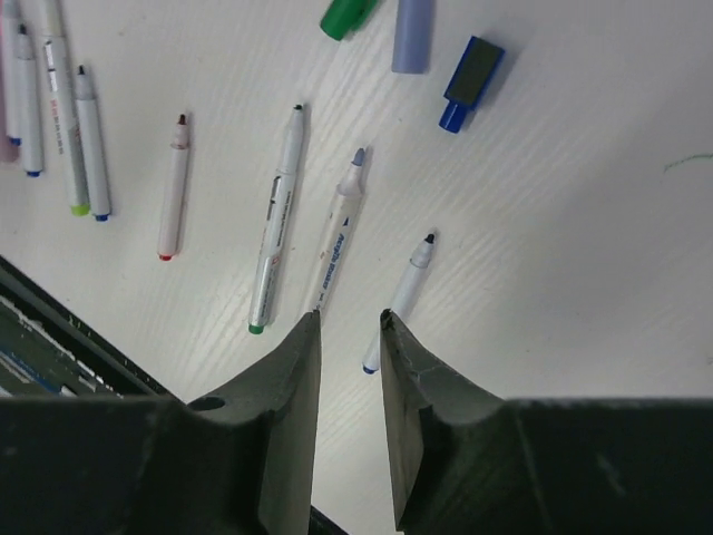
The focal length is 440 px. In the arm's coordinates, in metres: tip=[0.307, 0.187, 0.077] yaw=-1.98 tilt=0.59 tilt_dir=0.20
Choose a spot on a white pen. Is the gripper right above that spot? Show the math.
White pen: pixel (283, 184)
Going straight down, the gripper lands at: (401, 252)
Error right in the picture ≈ -0.056 m
Error up in the picture ≈ 0.029 m
Picture right, in the arm's axes = (cos(yaw), sin(yaw)) = (cos(-1.98), sin(-1.98)) = (-0.398, -0.917)
Picture up, in the arm's axes = (-sin(yaw), cos(yaw)) = (0.917, -0.398)
Move = error right · picture right + error up · picture up = -0.056 · (-0.398, -0.917) + 0.029 · (0.917, -0.398) = (0.049, 0.040) m
Target = tip + move = (0.307, 0.187) + (0.049, 0.040) = (0.356, 0.227) m
Distance to move = √(0.049² + 0.040²) = 0.063 m
Lined up (within 0.02 m)? 0.063 ≥ 0.02, so no
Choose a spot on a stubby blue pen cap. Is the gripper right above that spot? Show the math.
Stubby blue pen cap: pixel (481, 60)
Going straight down, the gripper lands at: (401, 252)
Error right in the picture ≈ 0.029 m
Error up in the picture ≈ 0.081 m
Picture right, in the arm's axes = (cos(yaw), sin(yaw)) = (cos(-1.98), sin(-1.98)) = (-0.398, -0.917)
Picture up, in the arm's axes = (-sin(yaw), cos(yaw)) = (0.917, -0.398)
Move = error right · picture right + error up · picture up = 0.029 · (-0.398, -0.917) + 0.081 · (0.917, -0.398) = (0.063, -0.059) m
Target = tip + move = (0.307, 0.187) + (0.063, -0.059) = (0.370, 0.128) m
Distance to move = √(0.063² + (-0.059)²) = 0.086 m
Lined up (within 0.02 m)? 0.086 ≥ 0.02, so no
